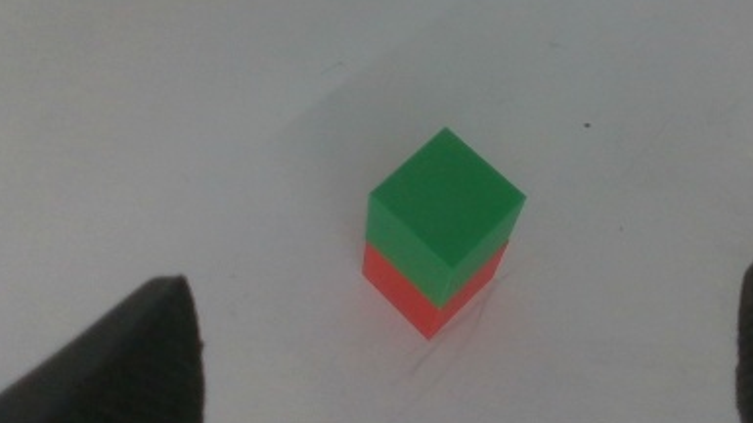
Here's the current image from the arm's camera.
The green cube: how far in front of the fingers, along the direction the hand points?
23.3 centimeters
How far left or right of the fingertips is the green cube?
left by 0.5 centimeters
